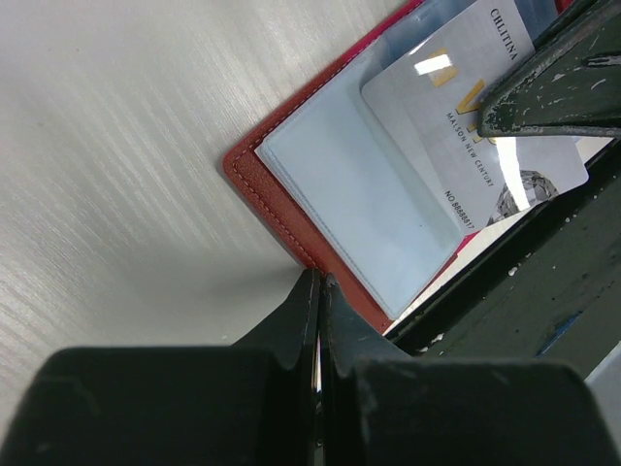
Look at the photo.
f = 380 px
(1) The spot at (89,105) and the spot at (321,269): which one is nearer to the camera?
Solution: spot at (89,105)
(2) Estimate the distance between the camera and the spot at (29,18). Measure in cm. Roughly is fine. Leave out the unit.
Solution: 10
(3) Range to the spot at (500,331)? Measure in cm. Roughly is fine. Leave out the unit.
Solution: 21
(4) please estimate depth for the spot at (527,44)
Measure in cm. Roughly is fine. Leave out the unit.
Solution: 13
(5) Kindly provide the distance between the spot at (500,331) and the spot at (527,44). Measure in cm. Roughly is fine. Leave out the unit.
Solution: 15
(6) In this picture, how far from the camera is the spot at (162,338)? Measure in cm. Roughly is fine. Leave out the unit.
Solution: 13
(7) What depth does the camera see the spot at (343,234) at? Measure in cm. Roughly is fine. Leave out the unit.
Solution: 15
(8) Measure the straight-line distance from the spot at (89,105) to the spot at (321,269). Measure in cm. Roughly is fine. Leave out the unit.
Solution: 9
